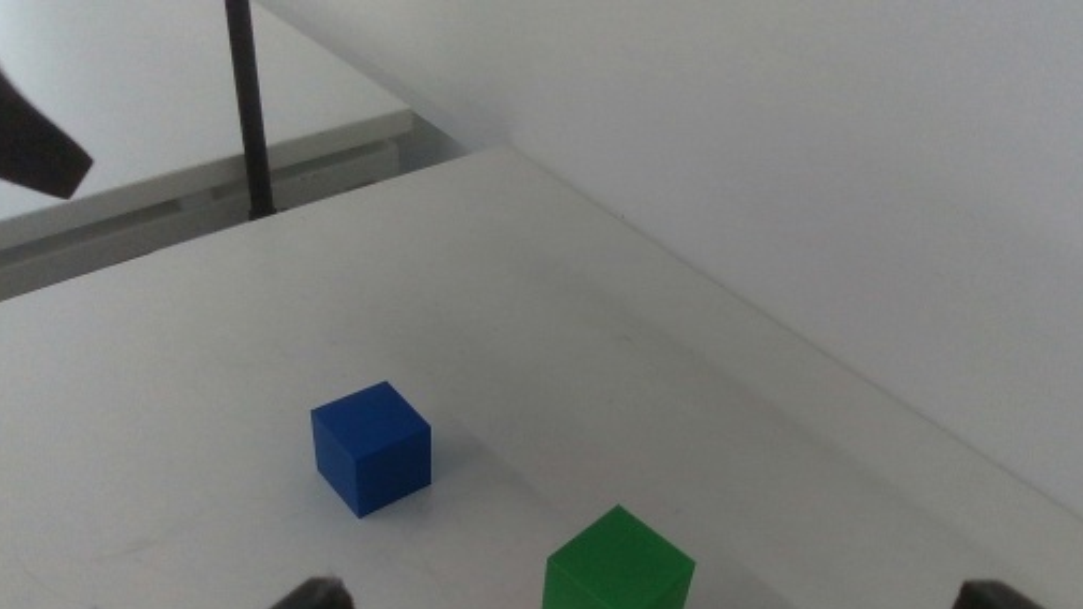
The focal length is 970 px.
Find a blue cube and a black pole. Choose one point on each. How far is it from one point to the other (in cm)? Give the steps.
Blue cube: pixel (372, 436), depth ≈ 56.4 cm
Black pole: pixel (247, 88), depth ≈ 77.8 cm
Difference across the image ≈ 30.6 cm
Depth difference = 77.8 - 56.4 = 21.4 cm
Straight-line distance = √(difference across the image² + depth difference²) = √(30.6² + 21.4²) = 37.3 cm
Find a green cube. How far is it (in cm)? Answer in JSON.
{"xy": [618, 575], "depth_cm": 44.5}
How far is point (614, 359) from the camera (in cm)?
72.2
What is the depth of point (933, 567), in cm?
61.3
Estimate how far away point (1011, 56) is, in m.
0.57
